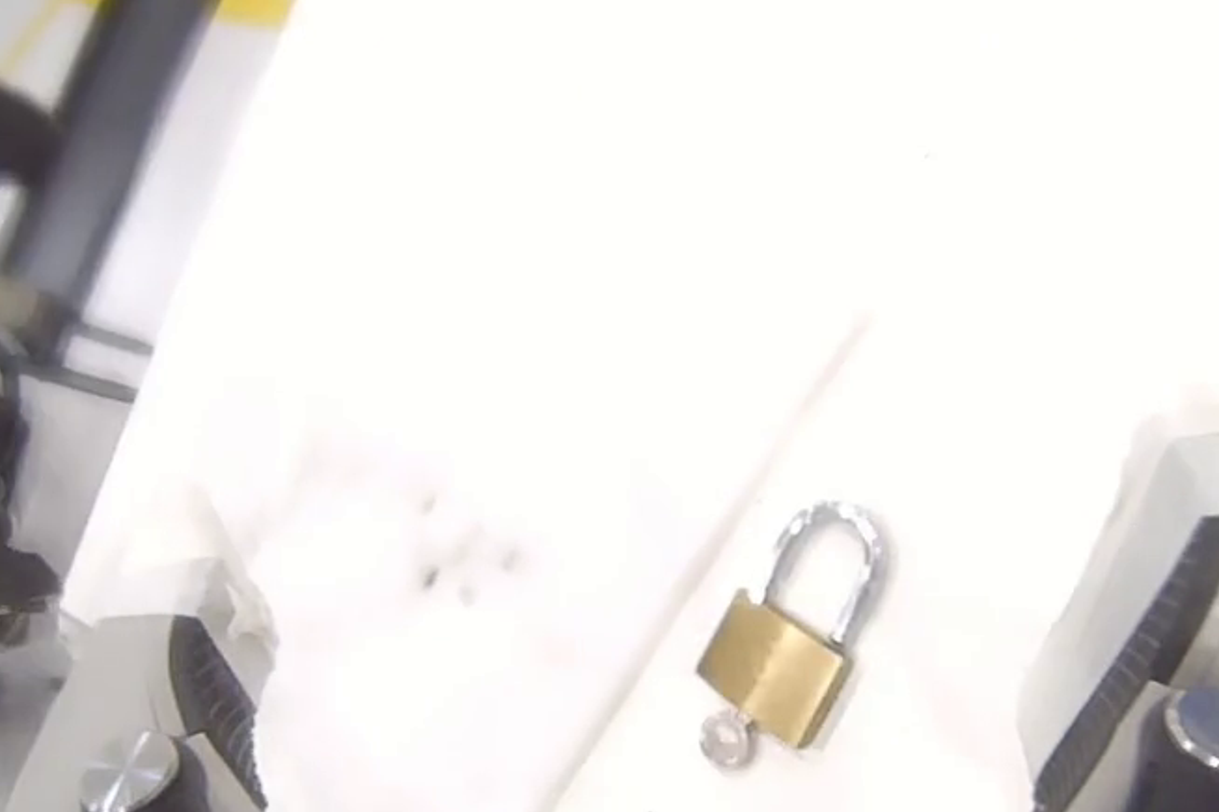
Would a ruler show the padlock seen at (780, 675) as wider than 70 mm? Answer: no
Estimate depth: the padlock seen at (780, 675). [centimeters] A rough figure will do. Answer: 29 cm
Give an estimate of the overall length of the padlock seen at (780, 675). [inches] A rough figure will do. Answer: 4 in
